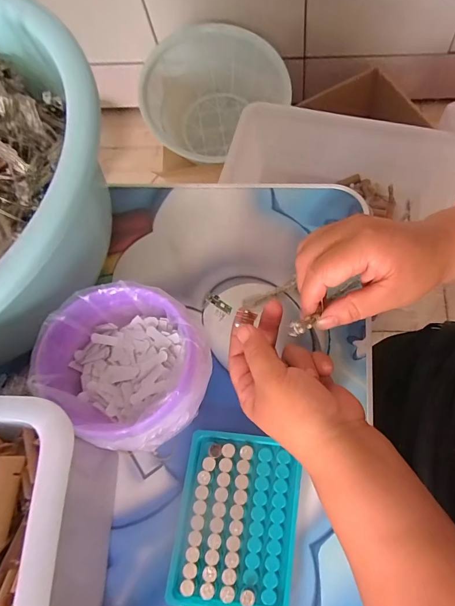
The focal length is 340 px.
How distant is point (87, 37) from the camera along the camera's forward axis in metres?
1.120

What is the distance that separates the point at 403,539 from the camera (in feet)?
0.526

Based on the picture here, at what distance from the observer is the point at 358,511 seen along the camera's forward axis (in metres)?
0.175

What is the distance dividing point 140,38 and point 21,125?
3.027 ft

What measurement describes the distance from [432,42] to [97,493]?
4.299 ft

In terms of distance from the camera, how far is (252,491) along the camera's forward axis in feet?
0.854

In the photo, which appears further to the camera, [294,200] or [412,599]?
[294,200]

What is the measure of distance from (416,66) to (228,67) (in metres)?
0.536

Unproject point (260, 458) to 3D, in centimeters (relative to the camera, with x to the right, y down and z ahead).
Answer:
(3.0, 13.4, 27.0)

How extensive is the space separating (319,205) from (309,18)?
2.902 feet

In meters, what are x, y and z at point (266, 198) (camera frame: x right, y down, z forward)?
(0.048, -0.104, 0.393)

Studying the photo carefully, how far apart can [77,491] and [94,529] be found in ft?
0.117

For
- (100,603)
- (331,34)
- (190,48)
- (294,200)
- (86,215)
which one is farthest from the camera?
(331,34)

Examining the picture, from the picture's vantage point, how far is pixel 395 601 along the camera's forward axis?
0.152 m

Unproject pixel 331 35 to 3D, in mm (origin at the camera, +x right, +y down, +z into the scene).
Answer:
(298, -690, 1034)

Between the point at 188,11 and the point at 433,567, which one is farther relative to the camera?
the point at 188,11

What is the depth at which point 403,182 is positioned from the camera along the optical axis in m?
0.656

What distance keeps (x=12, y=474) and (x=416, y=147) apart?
71.1cm

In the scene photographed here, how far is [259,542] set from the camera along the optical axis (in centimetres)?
24.2

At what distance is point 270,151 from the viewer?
2.321ft

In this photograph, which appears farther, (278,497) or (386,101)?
(386,101)

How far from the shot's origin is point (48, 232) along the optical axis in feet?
0.873

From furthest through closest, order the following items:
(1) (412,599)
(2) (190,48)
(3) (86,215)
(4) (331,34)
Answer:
(4) (331,34) → (2) (190,48) → (3) (86,215) → (1) (412,599)
